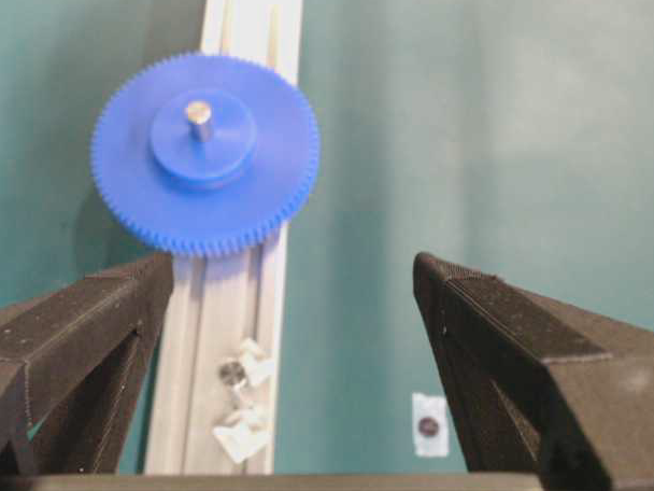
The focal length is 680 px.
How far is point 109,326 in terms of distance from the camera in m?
0.123

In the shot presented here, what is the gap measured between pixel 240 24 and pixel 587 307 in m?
0.285

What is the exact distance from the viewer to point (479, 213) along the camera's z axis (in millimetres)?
428

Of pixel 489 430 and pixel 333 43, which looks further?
pixel 333 43

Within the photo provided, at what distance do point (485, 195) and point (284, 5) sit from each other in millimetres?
188

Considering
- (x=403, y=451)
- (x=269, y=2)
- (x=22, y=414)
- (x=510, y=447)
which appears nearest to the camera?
(x=22, y=414)

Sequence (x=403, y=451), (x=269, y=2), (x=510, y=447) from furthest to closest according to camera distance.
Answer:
(x=269, y=2) → (x=403, y=451) → (x=510, y=447)

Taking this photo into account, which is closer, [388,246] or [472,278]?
[472,278]

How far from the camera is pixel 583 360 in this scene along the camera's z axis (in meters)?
0.097

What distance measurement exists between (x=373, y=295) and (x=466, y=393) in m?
0.267

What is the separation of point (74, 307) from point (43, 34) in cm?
42.6

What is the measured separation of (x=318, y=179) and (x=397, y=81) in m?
0.098

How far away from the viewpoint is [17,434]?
0.296 feet

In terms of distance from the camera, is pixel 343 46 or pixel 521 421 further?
pixel 343 46

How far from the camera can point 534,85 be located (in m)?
0.479

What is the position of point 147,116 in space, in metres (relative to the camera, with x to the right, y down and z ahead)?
(-0.099, -0.071, 0.375)

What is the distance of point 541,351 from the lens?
0.101m

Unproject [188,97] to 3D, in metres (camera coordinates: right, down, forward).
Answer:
(-0.074, -0.080, 0.367)

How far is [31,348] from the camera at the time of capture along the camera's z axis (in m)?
0.099

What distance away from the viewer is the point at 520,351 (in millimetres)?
105

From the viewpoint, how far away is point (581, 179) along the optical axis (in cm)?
44.3

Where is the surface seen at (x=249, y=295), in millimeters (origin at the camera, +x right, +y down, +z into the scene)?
(-43, 28, 377)

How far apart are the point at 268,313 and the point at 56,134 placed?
19.5 centimetres
